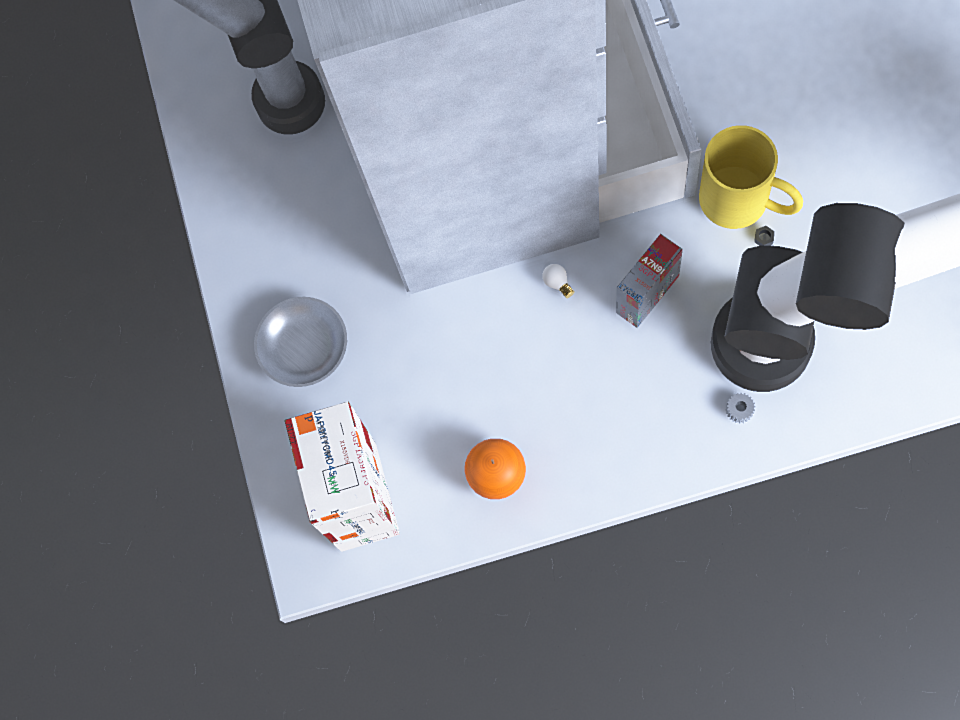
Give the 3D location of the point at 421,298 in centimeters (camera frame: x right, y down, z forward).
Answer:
(-6.2, -6.5, 158.7)

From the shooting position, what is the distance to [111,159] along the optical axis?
2.563 metres

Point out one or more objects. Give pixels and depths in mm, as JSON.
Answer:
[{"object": "nut", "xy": [766, 231], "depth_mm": 1570}, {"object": "mug", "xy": [742, 169], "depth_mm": 1594}]

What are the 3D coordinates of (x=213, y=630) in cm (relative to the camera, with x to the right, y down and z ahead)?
(-41.4, 42.0, 231.8)

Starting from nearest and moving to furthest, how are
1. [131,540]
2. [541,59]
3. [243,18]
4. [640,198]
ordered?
1. [541,59]
2. [243,18]
3. [640,198]
4. [131,540]

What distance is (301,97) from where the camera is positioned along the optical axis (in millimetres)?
1622

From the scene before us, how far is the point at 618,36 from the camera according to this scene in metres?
1.643

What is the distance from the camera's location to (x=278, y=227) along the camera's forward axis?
1624 millimetres

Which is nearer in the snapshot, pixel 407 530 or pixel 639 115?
pixel 407 530

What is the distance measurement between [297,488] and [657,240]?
1.465ft

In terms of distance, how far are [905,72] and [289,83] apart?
66.3cm

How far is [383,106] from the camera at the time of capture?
1.181m

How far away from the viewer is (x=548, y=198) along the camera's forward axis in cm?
145.0

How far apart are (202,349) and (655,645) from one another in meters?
0.871

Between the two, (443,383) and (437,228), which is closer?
(437,228)

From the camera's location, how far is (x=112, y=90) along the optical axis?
2.601 m

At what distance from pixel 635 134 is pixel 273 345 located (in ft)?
1.473

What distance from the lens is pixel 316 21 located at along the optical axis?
110.0cm
